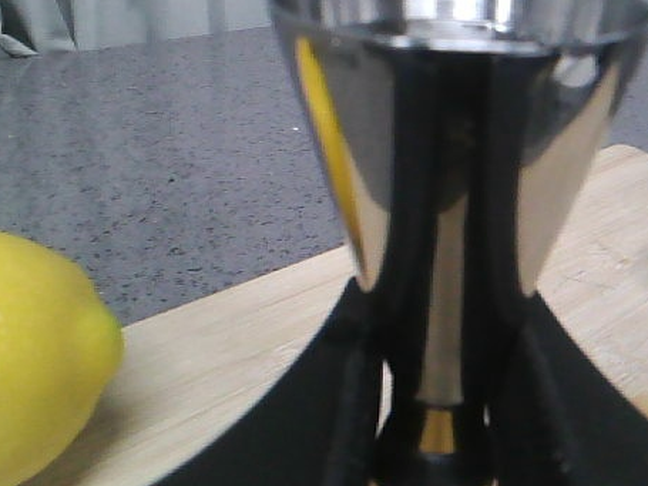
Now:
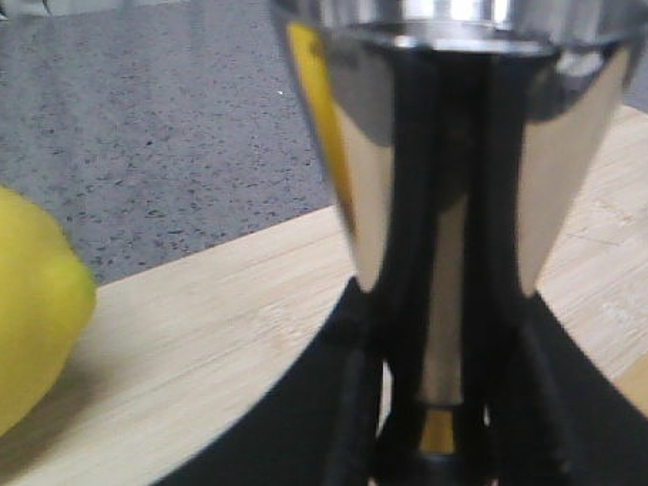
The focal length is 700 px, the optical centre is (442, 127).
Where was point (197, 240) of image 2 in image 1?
[215, 277]
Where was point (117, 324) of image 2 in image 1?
[141, 363]
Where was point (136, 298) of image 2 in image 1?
[158, 338]
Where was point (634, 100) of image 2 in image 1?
[636, 137]
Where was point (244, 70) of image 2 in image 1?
[262, 105]
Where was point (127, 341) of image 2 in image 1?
[150, 380]
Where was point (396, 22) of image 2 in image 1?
moved
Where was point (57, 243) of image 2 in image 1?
[91, 297]
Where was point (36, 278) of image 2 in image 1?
[72, 332]
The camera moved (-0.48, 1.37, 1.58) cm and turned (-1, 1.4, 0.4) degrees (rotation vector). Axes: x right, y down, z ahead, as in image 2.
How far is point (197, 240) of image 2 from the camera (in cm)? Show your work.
In image 1: (215, 277)
Lens distortion: small
Corrected for the turn = (215, 277) rotated by (1, -1.4, -0.4) degrees = (198, 267)
Parallax in y = 267 - 240 = 27 px
Pixels from centre = 267 - 127 = 140 px
Depth = (focal length × move down - pixels from centre × move ahead) / parallax = (700 × 1.37 - 140 × 1.58) / 27 = (959 - 221.2) / 27 = 737.8 / 27 = 27.3 cm
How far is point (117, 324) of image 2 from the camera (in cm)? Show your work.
In image 1: (141, 363)
Lens distortion: small
Corrected for the turn = (141, 363) rotated by (1, -1.4, -0.4) degrees = (124, 354)
Parallax in y = 354 - 324 = 30 px
Pixels from centre = 354 - 127 = 227 px
Depth = (focal length × move down - pixels from centre × move ahead) / parallax = (700 × 1.37 - 227 × 1.58) / 30 = (959 - 358.66) / 30 = 600.34 / 30 = 20.0 cm
